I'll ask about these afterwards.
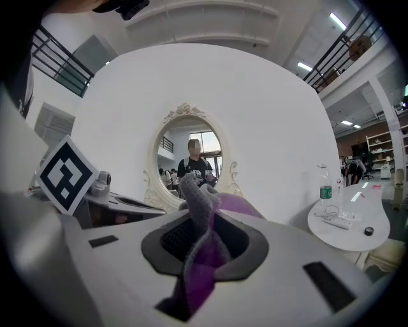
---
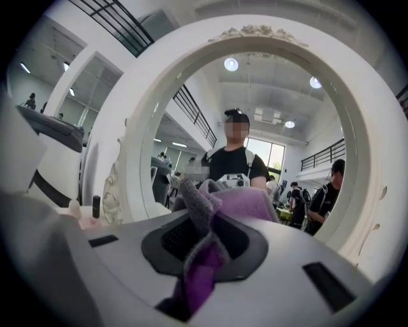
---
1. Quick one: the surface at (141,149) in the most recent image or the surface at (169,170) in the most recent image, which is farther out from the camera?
surface at (169,170) in the most recent image
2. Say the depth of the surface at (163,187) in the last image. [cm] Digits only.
89.2
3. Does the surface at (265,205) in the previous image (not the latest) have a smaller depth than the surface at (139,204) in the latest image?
no
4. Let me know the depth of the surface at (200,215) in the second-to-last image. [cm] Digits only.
8.2
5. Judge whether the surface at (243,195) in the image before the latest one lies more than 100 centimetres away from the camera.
no
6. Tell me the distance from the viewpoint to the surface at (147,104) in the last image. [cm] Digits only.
20.5
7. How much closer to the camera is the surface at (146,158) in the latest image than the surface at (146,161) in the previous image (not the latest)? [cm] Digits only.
38.3
